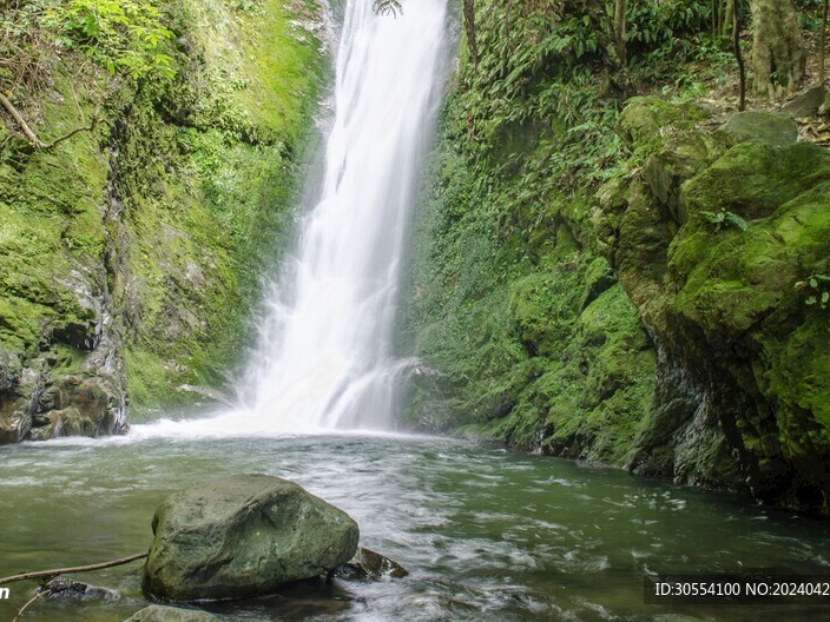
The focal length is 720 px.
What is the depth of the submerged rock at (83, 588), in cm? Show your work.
Edges: (37, 591), (118, 591)
True span: about 37.6 cm
Span in the image = 118 - 37 = 81 px
Distance from the camera = focal length * true span / span in the image = 720 * 37.6 / 81 = 334.2 cm
